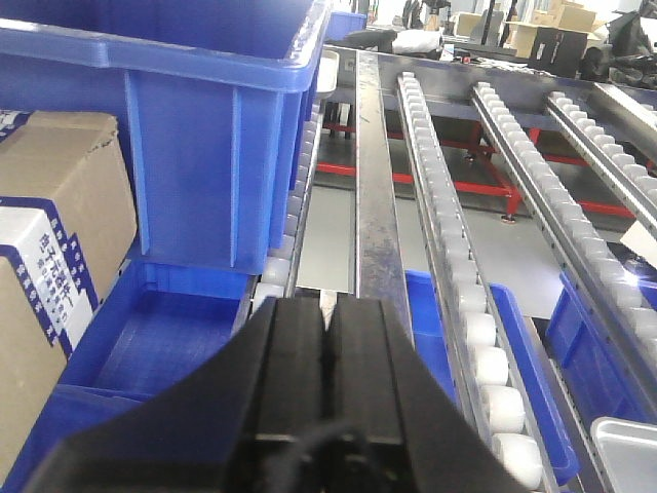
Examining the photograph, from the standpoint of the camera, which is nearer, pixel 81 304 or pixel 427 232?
pixel 81 304

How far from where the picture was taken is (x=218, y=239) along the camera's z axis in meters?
0.375

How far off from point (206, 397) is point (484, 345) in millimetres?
351

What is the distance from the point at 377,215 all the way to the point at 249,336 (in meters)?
0.389

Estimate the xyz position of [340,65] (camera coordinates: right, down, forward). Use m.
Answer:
(0.045, -0.298, 0.953)

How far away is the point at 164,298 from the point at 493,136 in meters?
0.755

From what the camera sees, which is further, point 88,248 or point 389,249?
point 389,249

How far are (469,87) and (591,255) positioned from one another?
0.601 metres

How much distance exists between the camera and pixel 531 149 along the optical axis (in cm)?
75.1

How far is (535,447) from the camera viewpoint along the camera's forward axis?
0.311 metres

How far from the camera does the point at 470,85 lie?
104.0cm

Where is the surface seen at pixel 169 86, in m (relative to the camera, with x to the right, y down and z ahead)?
(-0.088, -0.082, 0.305)

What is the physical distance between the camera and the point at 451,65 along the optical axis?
102.0 cm

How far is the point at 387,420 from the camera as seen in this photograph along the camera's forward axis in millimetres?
74

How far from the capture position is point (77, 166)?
27.7 cm

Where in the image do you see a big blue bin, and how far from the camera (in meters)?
(196,123), 0.319 meters

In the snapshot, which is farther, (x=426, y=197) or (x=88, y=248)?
(x=426, y=197)

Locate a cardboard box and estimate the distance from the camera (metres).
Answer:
[56,258], 0.264 metres

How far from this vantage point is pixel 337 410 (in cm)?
8.0
